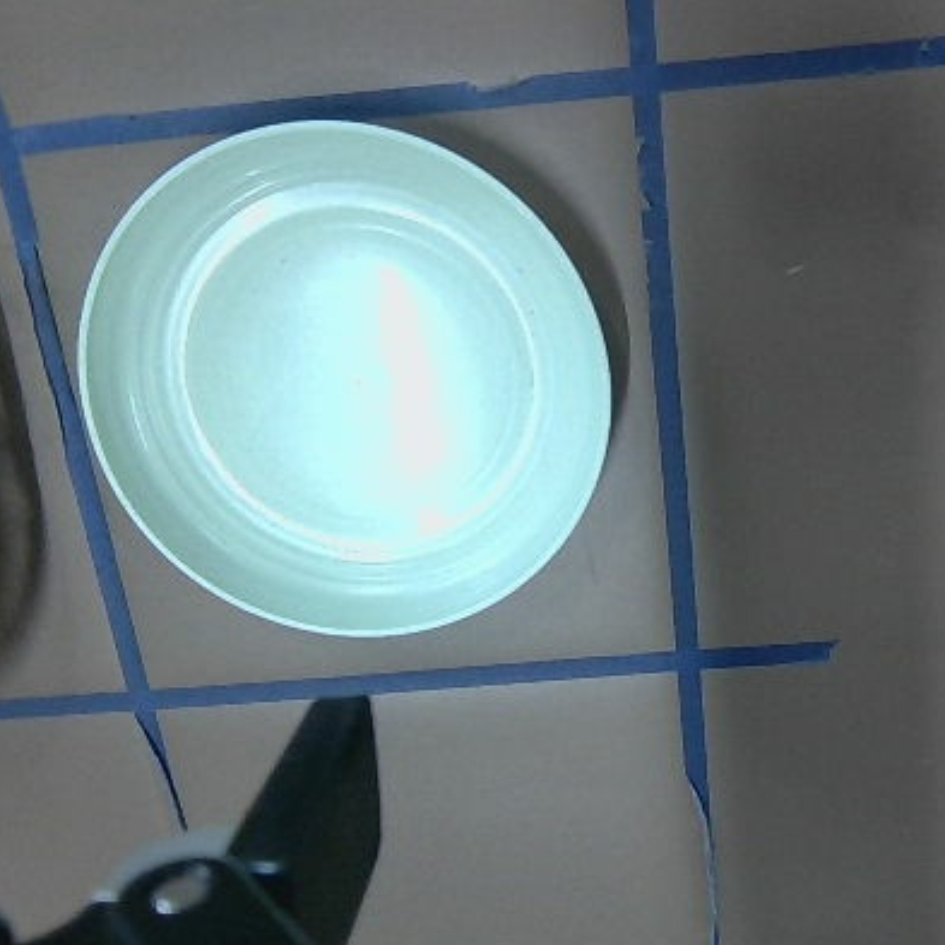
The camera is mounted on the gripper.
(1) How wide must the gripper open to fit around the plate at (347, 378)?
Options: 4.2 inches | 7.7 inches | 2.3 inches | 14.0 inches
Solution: 7.7 inches
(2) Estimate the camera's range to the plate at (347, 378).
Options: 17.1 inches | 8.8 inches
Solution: 17.1 inches
